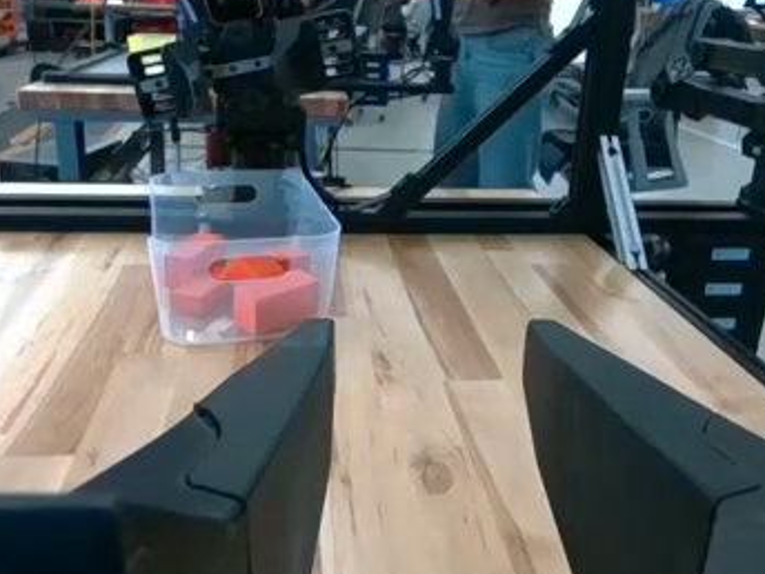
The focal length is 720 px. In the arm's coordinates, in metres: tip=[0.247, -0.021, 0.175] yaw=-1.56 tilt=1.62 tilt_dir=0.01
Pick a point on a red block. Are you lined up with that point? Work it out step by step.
Red block: pixel (274, 303)
Going straight down, the gripper lands: below the image
Gap right in the image: about -0.082 m
Gap up in the image: about 0.402 m
Image right, in the arm's axes = (cos(yaw), sin(yaw)) = (cos(-1.56), sin(-1.56)) = (0.011, -1.000)
Image up, in the arm's axes = (-sin(yaw), cos(yaw)) = (1.000, 0.011)
Move = gap right * image right + gap up * image up = -0.082 * (0.011, -1.000) + 0.402 * (1.000, 0.011) = (0.401, 0.086) m
Target = tip + move = (0.247, -0.021) + (0.401, 0.086) = (0.648, 0.065) m
Length of the move = sqrt(0.401^2 + 0.086^2) = 0.410 m
Lined up (within 0.02 m)? 0.410 >= 0.02, so no
